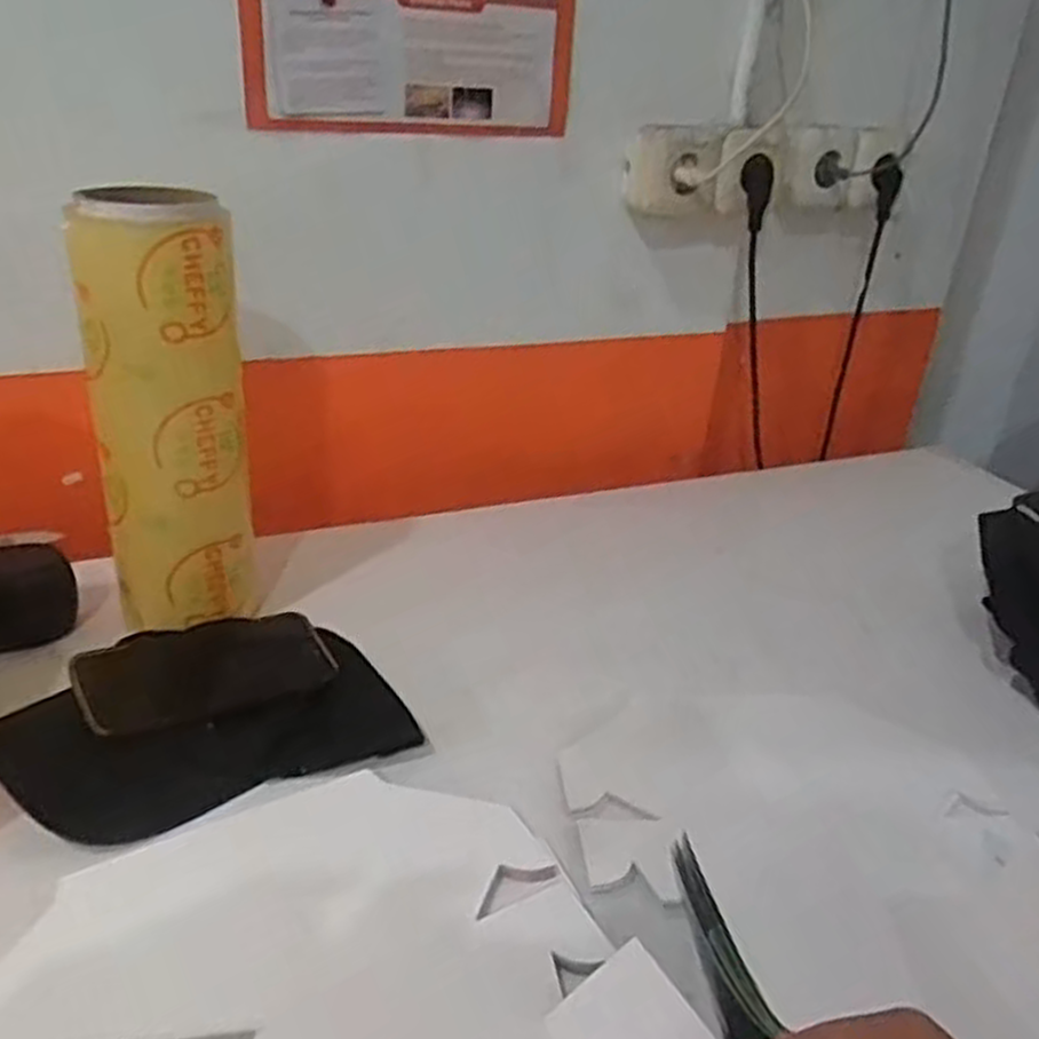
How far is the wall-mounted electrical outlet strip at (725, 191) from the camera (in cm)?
91.3
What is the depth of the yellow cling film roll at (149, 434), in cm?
61.2
